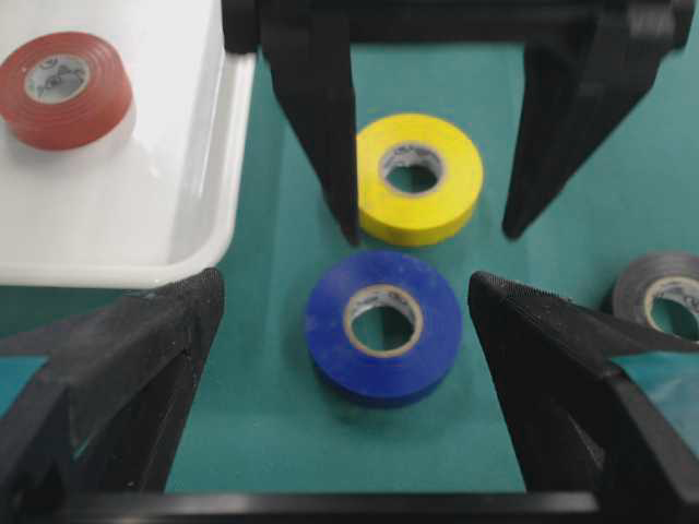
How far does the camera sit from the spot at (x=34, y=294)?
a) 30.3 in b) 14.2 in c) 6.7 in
b
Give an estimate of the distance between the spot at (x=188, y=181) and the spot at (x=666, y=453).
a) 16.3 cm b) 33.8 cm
b
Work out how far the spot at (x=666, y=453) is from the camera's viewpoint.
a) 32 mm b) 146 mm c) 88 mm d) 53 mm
c
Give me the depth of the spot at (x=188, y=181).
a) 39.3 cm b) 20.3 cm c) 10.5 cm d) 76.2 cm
a
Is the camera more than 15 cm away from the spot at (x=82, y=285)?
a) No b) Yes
b
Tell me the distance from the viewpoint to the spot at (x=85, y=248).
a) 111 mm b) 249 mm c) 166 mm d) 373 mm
d
